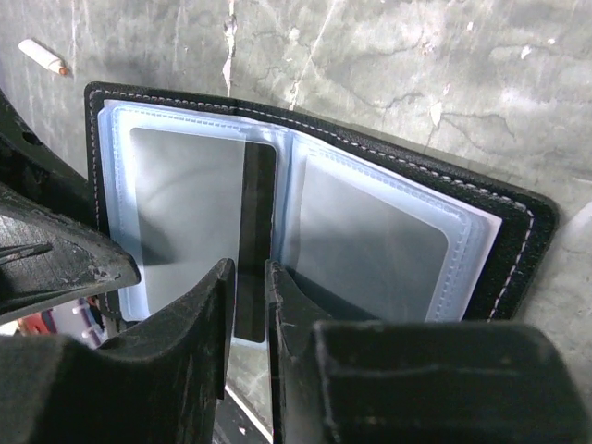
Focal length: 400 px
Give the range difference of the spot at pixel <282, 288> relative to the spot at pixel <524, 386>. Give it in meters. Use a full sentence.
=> The distance from the camera to the spot at pixel <282, 288> minus the distance to the spot at pixel <524, 386> comes out to 0.078 metres.
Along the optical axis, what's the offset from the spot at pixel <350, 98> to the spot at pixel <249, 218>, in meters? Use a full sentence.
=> From the viewpoint, the spot at pixel <249, 218> is farther than the spot at pixel <350, 98> by approximately 0.028 metres.
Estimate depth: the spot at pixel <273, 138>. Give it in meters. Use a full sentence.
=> The camera depth at the spot at pixel <273, 138> is 0.128 metres.
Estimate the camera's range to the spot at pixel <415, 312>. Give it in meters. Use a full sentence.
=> The estimated depth of the spot at pixel <415, 312> from the camera is 0.111 metres.
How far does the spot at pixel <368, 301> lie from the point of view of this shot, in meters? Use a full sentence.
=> From where the picture was taken, the spot at pixel <368, 301> is about 0.122 metres away.
